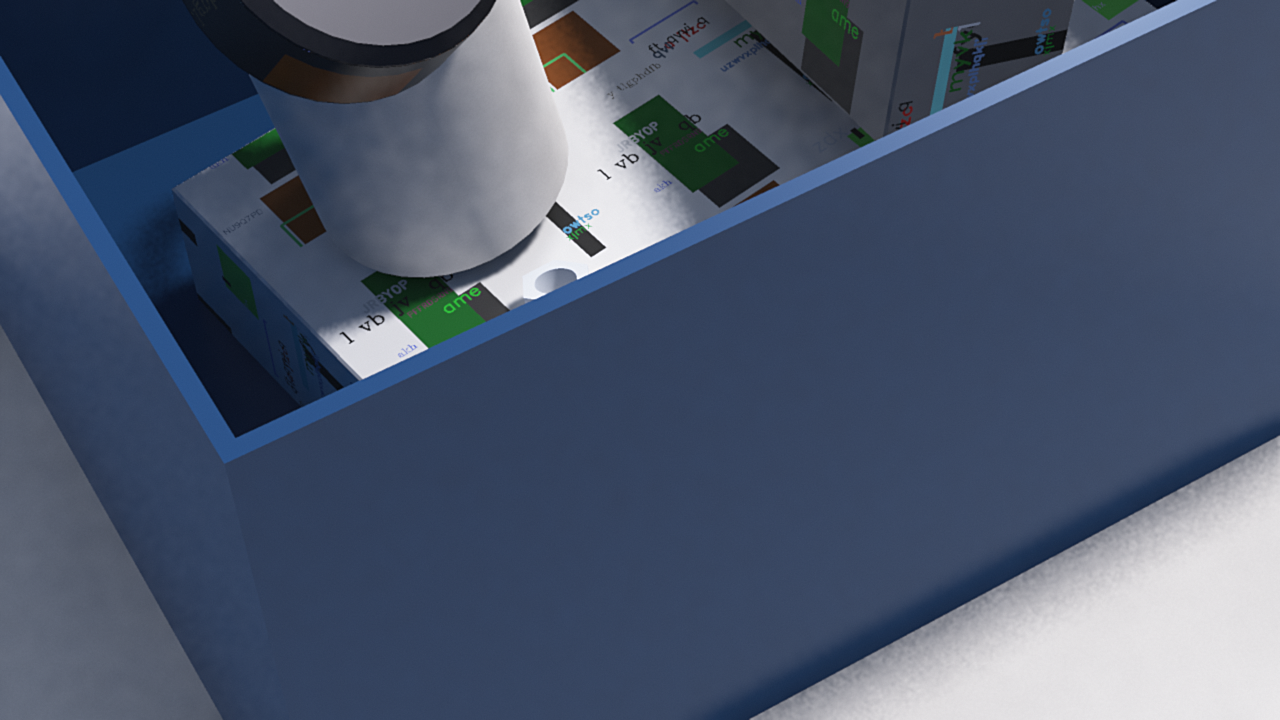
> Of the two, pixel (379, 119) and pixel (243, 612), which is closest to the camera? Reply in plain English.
pixel (243, 612)
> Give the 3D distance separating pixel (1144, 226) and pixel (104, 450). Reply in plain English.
The distance is about 11.4 inches.
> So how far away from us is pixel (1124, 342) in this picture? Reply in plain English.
Roughly 27.5 inches from the viewpoint.
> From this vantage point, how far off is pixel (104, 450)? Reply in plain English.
Around 28.3 inches.
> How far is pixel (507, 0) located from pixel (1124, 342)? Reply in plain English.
7.6 inches or so.
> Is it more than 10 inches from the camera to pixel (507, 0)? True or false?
True
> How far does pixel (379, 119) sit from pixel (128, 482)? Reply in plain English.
roughly 4.7 inches
